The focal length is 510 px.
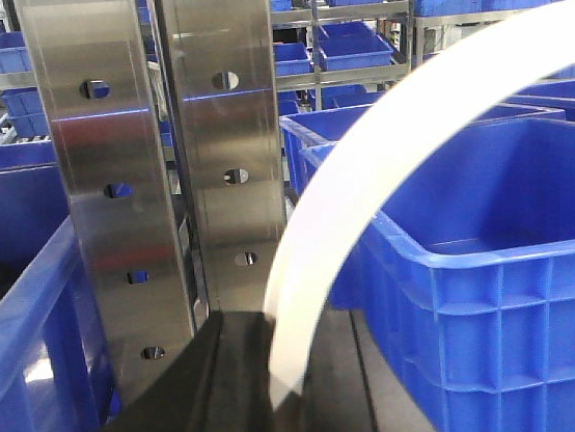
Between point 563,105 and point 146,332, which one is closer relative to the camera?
point 146,332

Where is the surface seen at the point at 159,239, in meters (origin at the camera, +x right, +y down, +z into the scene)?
(-0.063, 0.011, 0.250)

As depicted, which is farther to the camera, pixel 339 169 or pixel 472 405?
pixel 472 405

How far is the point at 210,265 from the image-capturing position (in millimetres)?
269

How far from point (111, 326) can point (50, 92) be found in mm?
121

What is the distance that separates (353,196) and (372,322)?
33.7cm

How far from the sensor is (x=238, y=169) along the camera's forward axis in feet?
0.817

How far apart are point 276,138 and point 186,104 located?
45 millimetres

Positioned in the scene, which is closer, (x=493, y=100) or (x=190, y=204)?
(x=493, y=100)

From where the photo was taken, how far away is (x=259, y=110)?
0.236 metres

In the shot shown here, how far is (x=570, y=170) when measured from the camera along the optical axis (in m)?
0.600

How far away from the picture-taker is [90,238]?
0.244 m

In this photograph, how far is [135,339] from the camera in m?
0.271

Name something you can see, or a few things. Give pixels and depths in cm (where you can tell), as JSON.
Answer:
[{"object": "side blue bin", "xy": [494, 294], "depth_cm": 26.9}, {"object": "white band", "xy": [371, 170]}]

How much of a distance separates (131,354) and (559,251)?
8.94 inches

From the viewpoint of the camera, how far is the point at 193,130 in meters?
0.235

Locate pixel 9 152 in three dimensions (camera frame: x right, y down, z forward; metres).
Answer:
(-0.479, -0.110, 0.876)

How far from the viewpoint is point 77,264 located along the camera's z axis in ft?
1.055
